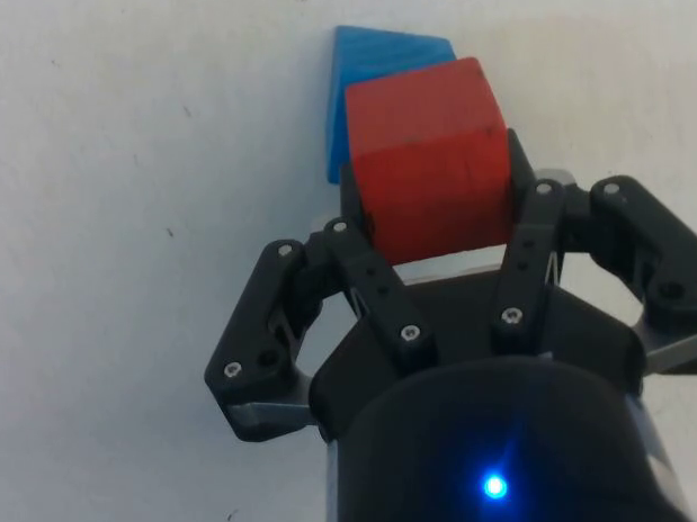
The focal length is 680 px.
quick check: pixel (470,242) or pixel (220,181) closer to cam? pixel (470,242)
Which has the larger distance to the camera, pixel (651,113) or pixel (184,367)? pixel (184,367)
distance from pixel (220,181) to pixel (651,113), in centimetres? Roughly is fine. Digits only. 21
